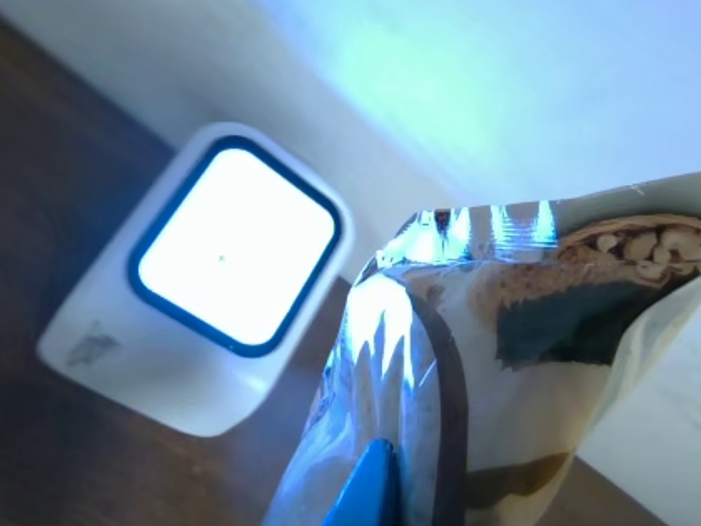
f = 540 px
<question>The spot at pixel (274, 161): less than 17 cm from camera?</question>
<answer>no</answer>
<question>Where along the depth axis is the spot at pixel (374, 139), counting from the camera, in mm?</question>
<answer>285 mm</answer>
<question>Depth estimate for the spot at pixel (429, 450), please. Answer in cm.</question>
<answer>8.0 cm</answer>
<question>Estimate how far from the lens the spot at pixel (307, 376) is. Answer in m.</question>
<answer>0.333 m</answer>
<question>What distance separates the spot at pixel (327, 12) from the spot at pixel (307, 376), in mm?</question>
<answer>201 mm</answer>
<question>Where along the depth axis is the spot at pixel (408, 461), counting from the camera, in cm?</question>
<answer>8.2 cm</answer>
